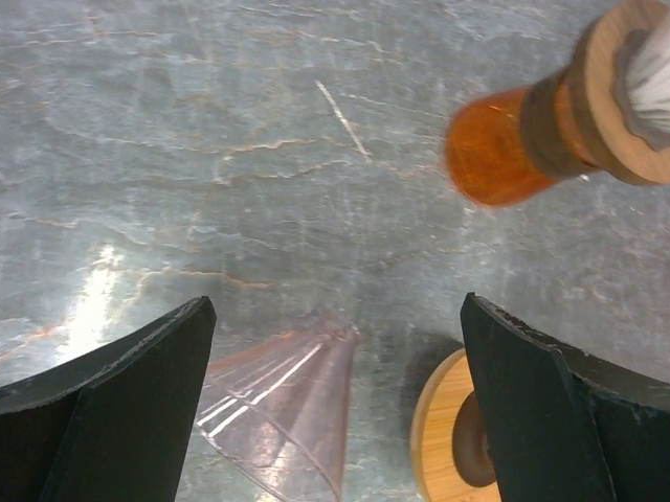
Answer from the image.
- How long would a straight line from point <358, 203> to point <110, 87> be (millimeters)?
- 177 millimeters.
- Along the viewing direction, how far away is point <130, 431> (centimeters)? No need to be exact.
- 9 centimeters.
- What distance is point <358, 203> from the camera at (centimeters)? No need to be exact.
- 33 centimeters.
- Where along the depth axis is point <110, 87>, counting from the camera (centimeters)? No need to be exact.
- 28 centimeters.
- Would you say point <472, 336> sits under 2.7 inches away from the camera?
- No.
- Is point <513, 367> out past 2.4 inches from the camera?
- Yes.
